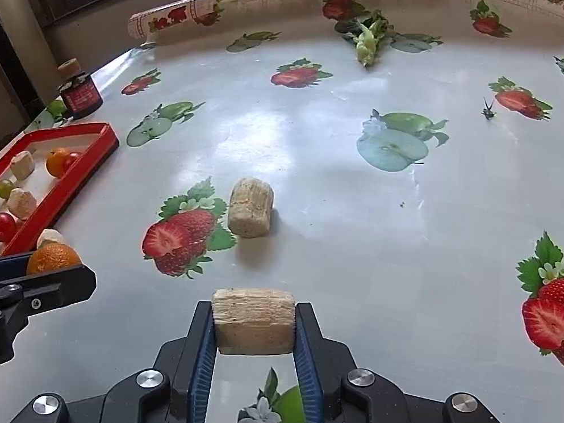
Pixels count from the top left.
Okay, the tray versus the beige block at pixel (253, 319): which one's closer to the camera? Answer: The beige block.
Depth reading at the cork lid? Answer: 434mm.
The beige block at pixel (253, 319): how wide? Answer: 25mm.
